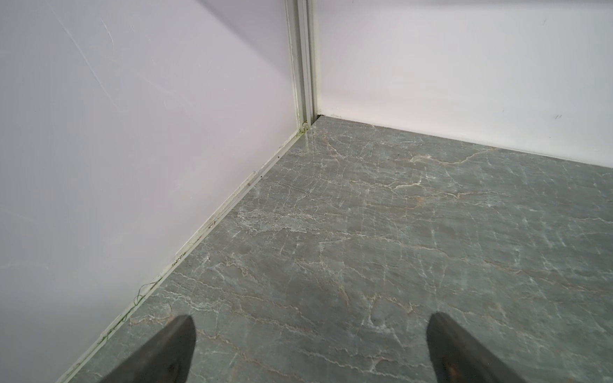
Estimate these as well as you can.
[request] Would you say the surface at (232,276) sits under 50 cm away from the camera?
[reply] yes
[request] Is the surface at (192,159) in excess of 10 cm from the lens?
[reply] yes
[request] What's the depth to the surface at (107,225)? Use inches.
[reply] 9.6 in
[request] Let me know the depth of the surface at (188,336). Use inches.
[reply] 3.6 in
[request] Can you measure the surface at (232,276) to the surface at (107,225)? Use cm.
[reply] 13.8 cm
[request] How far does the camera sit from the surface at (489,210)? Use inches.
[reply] 11.1 in
